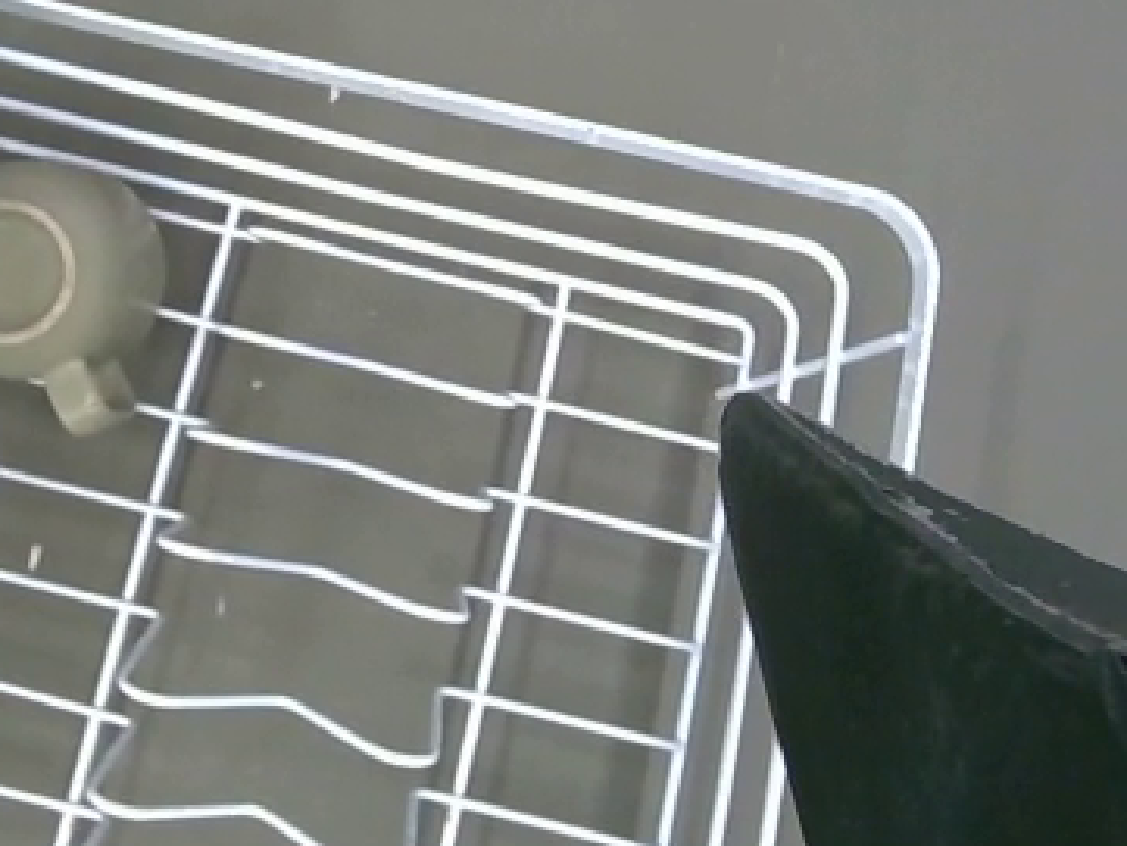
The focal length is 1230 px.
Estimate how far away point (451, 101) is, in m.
0.421
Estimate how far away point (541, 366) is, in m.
0.412
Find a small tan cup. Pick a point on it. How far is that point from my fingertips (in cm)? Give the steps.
Where the fingertips would meet: pixel (353, 420), depth ≈ 14.9 cm
Small tan cup: pixel (26, 270), depth ≈ 33.3 cm
Forward = object depth − fingertip depth = 33.3 − 14.9 = 18.4 cm
Right of the fingertips ≈ -9.3 cm
Down from the fingertips ≈ -1.6 cm
Total distance = √(forward² + right² + down²) = √(18.4² + (-9.3)² + (-1.6)²) = 20.7 cm
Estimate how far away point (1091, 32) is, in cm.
45.3
